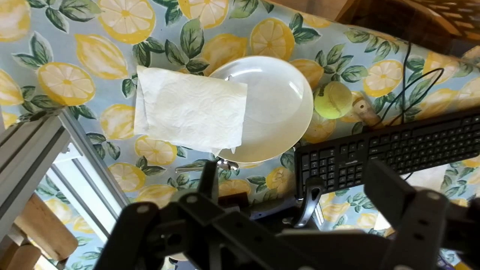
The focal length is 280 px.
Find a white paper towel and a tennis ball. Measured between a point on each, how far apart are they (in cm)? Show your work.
White paper towel: at (191, 109), depth ~ 46.6 cm
Tennis ball: at (333, 101), depth ~ 46.8 cm
Offset in the image plane ~ 24.2 cm
Depth offset = 46.8 - 46.6 = 0.2 cm
Total distance = sqrt(offset in the image plane**2 + depth offset**2) = sqrt(24.2**2 + 0.2**2) = 24.2 cm
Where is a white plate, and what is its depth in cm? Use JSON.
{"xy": [277, 101], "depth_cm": 50.8}
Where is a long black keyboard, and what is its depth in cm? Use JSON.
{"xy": [397, 144], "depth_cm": 59.0}
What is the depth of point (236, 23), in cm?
43.0
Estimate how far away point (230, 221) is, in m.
0.093
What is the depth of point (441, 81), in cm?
54.3
